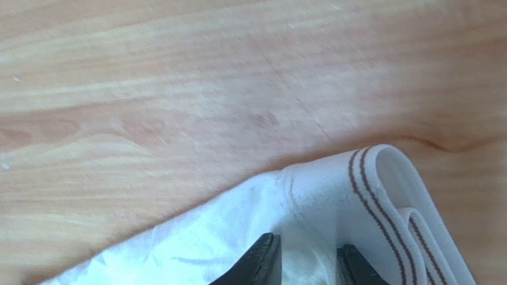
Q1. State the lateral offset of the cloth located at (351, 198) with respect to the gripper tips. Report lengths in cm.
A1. Roughly 1.2 cm right.

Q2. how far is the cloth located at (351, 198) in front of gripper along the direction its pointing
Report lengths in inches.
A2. Roughly 0.2 in.

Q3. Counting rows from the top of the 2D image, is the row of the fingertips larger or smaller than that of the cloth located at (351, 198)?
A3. The row number is larger for the fingertips.

